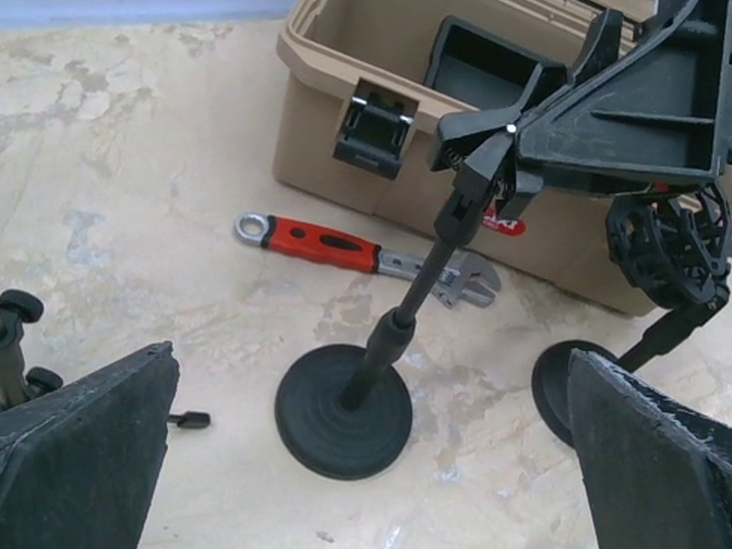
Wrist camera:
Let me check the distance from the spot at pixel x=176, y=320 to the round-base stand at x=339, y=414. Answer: 15.1 centimetres
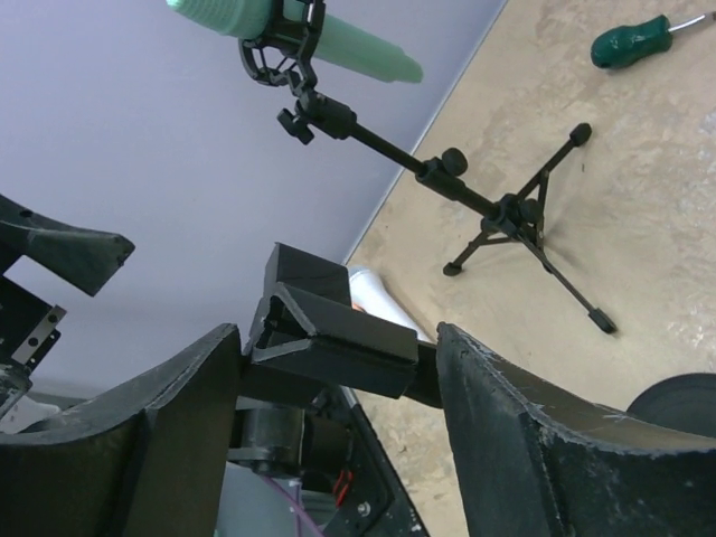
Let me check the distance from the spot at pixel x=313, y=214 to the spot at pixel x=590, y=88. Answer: 40.9 centimetres
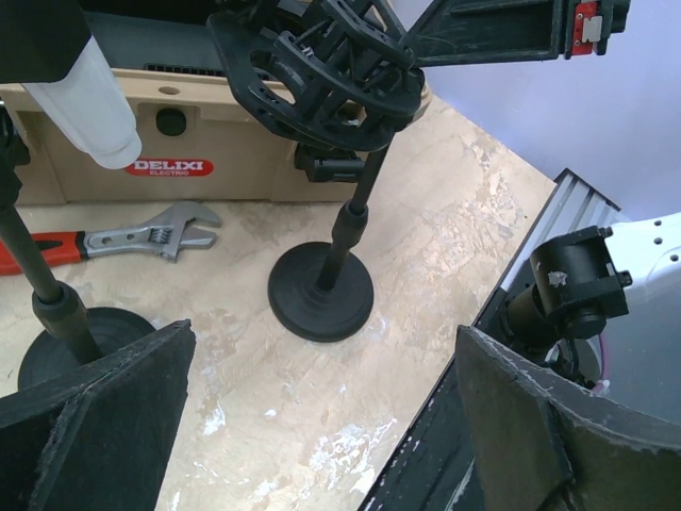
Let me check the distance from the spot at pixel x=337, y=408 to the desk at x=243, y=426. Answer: 8.6 centimetres
